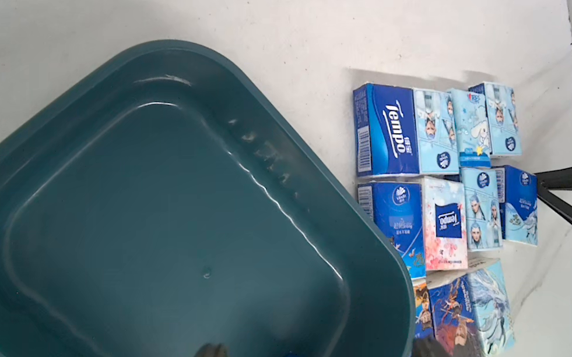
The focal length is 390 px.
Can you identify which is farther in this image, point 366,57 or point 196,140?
point 366,57

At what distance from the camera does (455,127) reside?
36.7 centimetres

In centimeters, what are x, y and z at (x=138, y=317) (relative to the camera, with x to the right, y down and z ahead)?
(-8.6, 7.5, 24.9)

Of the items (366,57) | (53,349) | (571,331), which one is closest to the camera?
(53,349)

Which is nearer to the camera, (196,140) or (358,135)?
(196,140)

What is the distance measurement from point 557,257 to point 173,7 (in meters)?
0.510

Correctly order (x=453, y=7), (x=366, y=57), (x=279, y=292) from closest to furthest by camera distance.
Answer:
(x=279, y=292), (x=366, y=57), (x=453, y=7)

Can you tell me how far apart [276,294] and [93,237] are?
4.93 inches

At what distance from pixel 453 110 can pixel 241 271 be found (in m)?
0.240

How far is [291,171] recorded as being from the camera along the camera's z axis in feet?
0.855

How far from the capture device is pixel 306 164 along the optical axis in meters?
0.244

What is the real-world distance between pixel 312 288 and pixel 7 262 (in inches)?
7.40

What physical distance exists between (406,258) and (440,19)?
0.252 metres

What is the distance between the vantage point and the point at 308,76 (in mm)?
321

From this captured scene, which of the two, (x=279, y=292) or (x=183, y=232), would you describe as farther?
(x=279, y=292)

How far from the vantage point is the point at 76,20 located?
242 mm

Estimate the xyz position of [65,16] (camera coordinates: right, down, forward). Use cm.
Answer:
(-13.3, -9.4, 23.9)

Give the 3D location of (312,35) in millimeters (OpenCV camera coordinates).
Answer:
(24, -115, 324)

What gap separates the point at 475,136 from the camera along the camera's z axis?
1.241ft

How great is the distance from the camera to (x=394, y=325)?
271 mm

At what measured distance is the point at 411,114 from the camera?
1.097 ft

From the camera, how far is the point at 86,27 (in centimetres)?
24.4

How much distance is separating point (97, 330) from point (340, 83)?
24.2 centimetres
